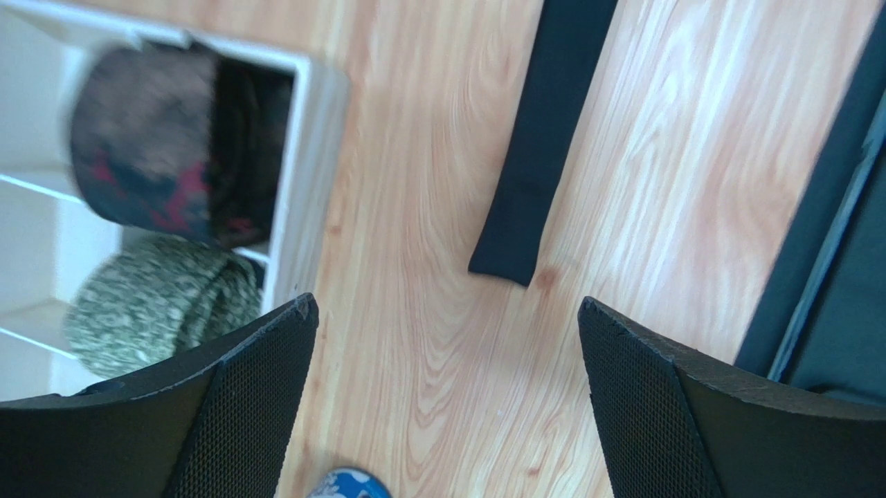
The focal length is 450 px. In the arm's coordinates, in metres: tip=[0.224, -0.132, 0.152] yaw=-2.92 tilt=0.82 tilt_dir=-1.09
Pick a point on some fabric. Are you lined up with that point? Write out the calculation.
Fabric: at (573, 25)
Where the gripper would land, going straight down: (505, 265)
Gap right in the picture ≈ 0.036 m
Gap up in the picture ≈ 0.137 m
Picture right, in the arm's axes = (cos(yaw), sin(yaw)) = (cos(-2.92), sin(-2.92)) = (-0.976, -0.220)
Picture up, in the arm's axes = (-sin(yaw), cos(yaw)) = (0.220, -0.976)
Move = gap right · picture right + gap up · picture up = 0.036 · (-0.976, -0.220) + 0.137 · (0.220, -0.976) = (-0.005, -0.142) m
Target = tip + move = (0.224, -0.132) + (-0.005, -0.142) = (0.219, -0.274) m
Length of the move = √((-0.005)² + (-0.142)²) = 0.142 m
Lined up (within 0.02 m)? 0.142 ≥ 0.02, so no
